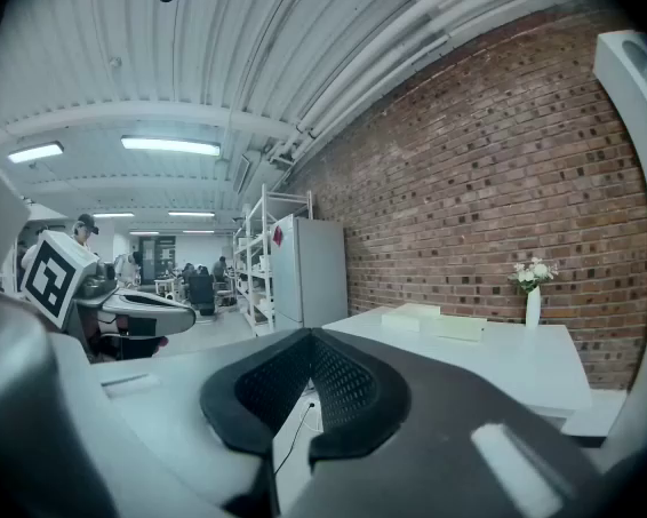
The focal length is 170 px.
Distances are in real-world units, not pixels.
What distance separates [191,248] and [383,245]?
5074 mm

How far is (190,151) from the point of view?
1493 millimetres

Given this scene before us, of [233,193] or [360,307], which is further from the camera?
[233,193]

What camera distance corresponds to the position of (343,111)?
132.0 centimetres

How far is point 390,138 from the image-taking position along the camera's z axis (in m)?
1.196

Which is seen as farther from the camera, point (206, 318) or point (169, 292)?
point (169, 292)

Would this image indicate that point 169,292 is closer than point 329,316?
No

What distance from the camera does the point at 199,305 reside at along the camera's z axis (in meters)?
3.200

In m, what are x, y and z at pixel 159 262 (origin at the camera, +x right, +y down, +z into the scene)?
(-4.814, 0.176, 3.875)

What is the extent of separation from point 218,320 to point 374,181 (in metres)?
3.793

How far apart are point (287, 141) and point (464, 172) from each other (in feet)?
5.925

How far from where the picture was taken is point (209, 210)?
155.57 inches

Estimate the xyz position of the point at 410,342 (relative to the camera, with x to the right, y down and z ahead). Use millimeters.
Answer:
(418, 401, 745)

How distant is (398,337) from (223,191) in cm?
427.2

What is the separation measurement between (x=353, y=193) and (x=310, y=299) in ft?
3.473

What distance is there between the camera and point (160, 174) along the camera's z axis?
2.396 meters

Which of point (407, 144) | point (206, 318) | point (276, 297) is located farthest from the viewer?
point (206, 318)

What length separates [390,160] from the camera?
1.231 metres

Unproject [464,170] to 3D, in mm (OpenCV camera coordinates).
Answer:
(863, -515, 808)

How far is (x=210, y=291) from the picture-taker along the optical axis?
3.261 metres

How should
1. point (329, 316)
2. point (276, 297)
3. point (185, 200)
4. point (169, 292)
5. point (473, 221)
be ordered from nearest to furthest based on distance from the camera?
point (473, 221) < point (329, 316) < point (276, 297) < point (185, 200) < point (169, 292)

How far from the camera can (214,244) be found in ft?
14.430

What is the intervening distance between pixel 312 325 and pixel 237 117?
7.726 ft
